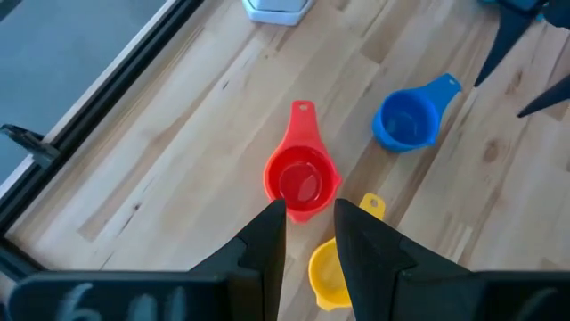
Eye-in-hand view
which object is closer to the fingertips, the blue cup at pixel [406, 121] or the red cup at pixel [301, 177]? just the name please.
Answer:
The red cup.
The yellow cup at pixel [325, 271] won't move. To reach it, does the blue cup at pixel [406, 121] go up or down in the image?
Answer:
Down.
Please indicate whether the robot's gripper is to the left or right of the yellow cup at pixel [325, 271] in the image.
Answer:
Left.
